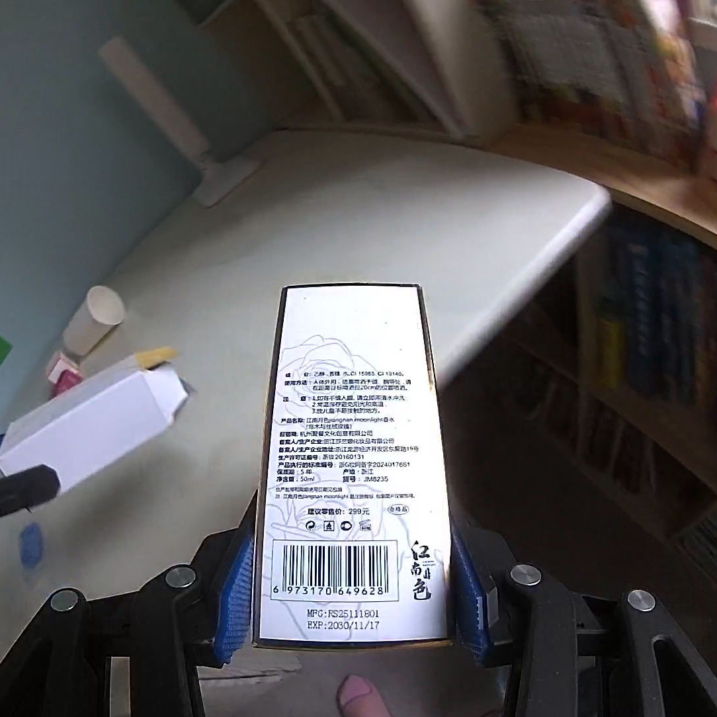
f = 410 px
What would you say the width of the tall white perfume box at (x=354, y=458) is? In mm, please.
46 mm

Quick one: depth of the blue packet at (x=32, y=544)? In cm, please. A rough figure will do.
33 cm

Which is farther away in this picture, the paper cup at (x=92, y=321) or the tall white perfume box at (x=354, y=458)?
the paper cup

